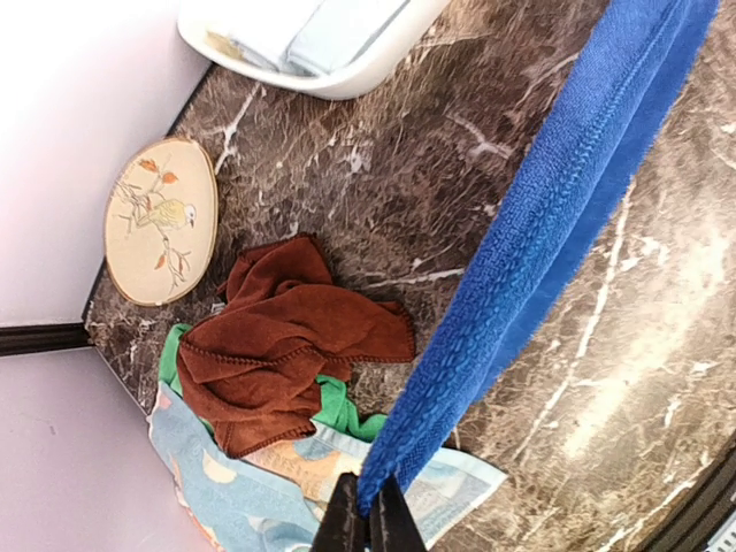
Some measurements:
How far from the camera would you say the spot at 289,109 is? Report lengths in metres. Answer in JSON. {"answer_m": 0.388}
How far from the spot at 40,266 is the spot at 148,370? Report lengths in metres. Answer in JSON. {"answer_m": 0.214}
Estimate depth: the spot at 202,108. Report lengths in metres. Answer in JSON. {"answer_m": 0.426}
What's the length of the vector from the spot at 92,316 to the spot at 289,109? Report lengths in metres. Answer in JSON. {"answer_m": 0.400}
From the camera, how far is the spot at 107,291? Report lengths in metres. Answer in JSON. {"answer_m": 0.470}
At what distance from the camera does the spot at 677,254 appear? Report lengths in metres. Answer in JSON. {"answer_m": 0.266}
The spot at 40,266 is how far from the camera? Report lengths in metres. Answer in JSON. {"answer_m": 0.414}
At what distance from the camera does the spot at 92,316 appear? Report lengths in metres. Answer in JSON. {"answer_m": 0.481}
